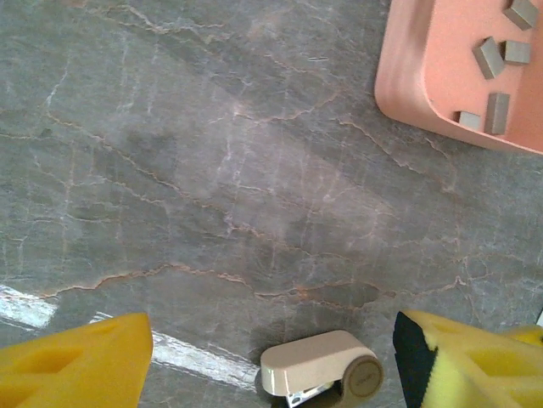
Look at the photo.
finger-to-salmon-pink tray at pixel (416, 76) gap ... 131 millimetres
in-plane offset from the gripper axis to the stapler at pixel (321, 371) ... right 26 millimetres, down 83 millimetres
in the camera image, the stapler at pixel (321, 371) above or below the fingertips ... below
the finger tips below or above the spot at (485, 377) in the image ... above
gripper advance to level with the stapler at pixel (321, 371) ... 50 millimetres
